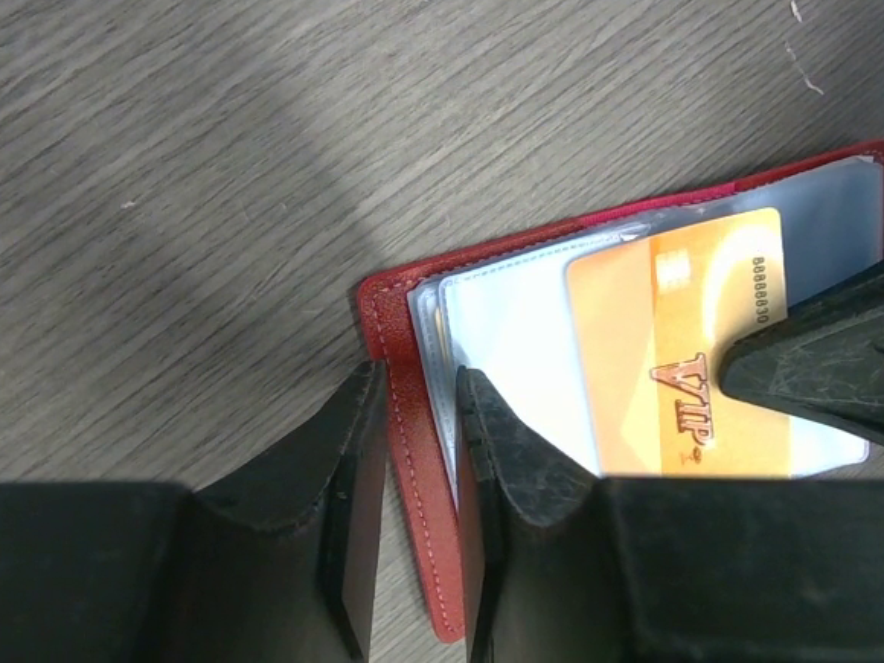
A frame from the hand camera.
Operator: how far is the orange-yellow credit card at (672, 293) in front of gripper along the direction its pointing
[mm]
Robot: 24 millimeters
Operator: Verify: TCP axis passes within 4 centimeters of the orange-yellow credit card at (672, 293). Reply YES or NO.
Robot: NO
